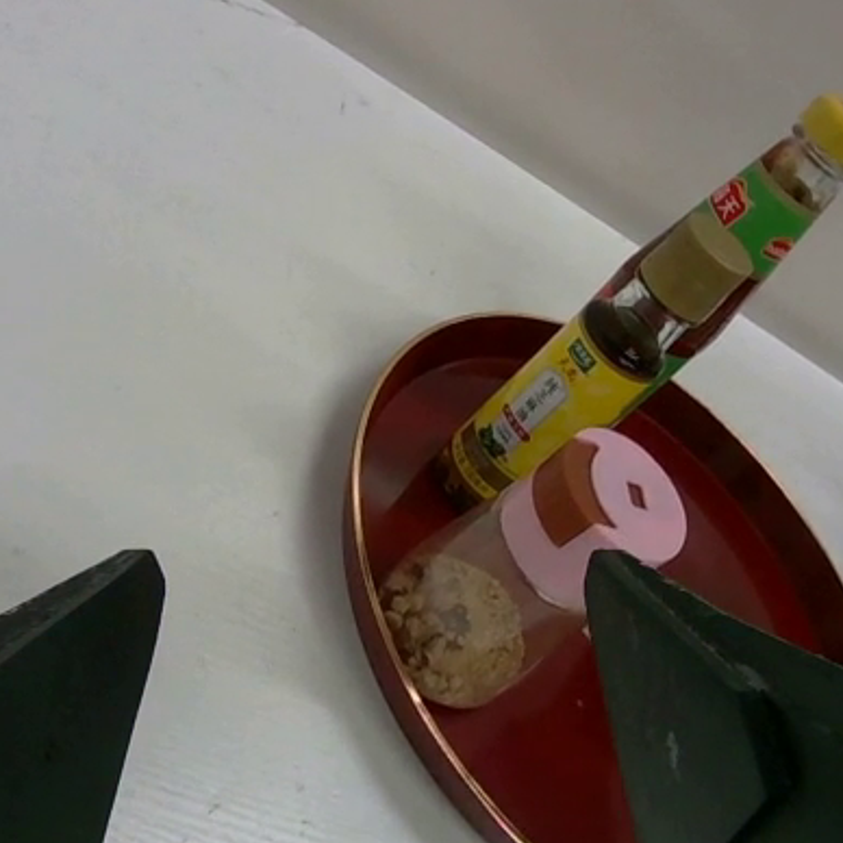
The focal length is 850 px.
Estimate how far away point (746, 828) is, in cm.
8.1
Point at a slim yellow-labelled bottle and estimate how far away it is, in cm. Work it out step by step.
Pixel: (602, 359)
Endpoints: (457, 503), (734, 236)
Apparent size = sqrt((734 - 457)**2 + (503 - 236)**2) = 385 px
Physical size ~ 14.9 cm
Depth = focal length * physical size / apparent size = 850 * 14.9 / 385 = 32.9 cm
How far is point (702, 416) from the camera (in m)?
0.484
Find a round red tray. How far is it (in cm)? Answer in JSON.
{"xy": [526, 765], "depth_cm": 31.3}
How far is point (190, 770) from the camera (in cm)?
25.5
